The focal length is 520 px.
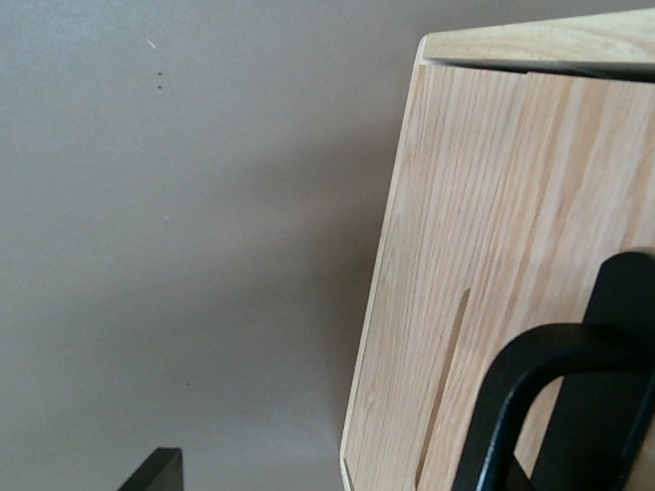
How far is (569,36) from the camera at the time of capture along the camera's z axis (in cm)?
16.6

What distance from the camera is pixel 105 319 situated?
356mm

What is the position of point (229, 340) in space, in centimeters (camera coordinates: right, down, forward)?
(-7.0, 6.9, 37.6)

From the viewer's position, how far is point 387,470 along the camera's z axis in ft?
0.994

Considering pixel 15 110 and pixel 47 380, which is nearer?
pixel 15 110

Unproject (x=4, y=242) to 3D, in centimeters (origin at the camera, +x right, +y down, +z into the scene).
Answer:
(-19.6, -0.2, 32.9)

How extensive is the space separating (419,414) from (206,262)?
176mm

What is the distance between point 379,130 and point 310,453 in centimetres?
26.7

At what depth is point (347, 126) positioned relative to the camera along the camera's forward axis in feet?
1.112

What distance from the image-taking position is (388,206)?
0.354m

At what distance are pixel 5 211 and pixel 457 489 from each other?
309 mm

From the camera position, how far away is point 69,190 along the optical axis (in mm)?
325

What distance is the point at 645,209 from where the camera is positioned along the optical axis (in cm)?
11.9

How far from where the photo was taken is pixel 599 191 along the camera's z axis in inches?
5.34

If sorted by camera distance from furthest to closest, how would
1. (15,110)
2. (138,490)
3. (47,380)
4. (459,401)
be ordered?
(47,380) → (15,110) → (459,401) → (138,490)

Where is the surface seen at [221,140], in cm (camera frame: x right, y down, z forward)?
(-6.5, -6.5, 32.9)

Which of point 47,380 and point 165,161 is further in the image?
point 47,380

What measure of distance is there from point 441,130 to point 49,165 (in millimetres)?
229

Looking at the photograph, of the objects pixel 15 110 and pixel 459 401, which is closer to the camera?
pixel 459 401

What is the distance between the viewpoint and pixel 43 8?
0.959 ft

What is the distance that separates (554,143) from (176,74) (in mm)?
232

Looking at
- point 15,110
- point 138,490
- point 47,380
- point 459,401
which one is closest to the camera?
point 138,490

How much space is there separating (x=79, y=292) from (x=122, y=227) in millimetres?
54
